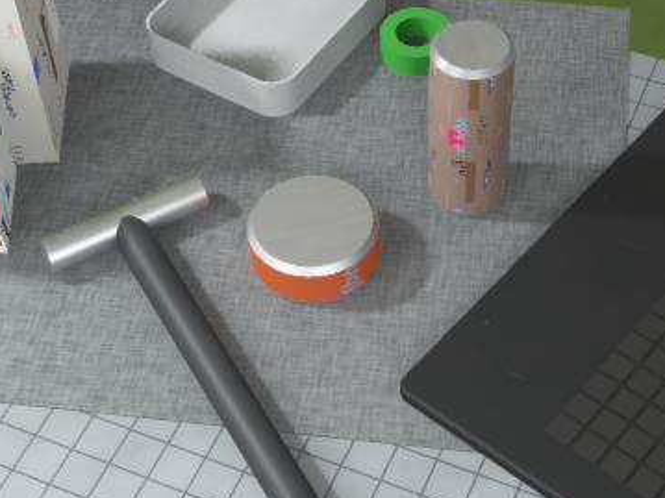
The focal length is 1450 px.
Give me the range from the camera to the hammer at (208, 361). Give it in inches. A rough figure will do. 34 inches
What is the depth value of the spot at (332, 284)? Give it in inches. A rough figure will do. 36 inches
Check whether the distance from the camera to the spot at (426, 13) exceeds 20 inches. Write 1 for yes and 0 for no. 1
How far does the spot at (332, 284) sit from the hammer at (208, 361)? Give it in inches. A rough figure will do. 4 inches
